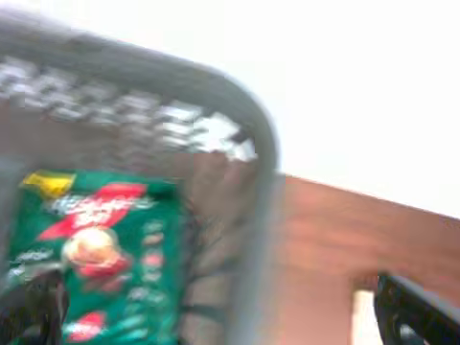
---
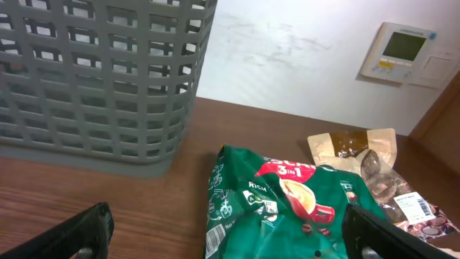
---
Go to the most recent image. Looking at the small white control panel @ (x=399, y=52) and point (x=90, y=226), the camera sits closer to point (x=90, y=226).
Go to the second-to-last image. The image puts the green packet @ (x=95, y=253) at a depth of 37.8 centimetres.
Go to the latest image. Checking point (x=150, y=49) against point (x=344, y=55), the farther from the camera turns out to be point (x=344, y=55).
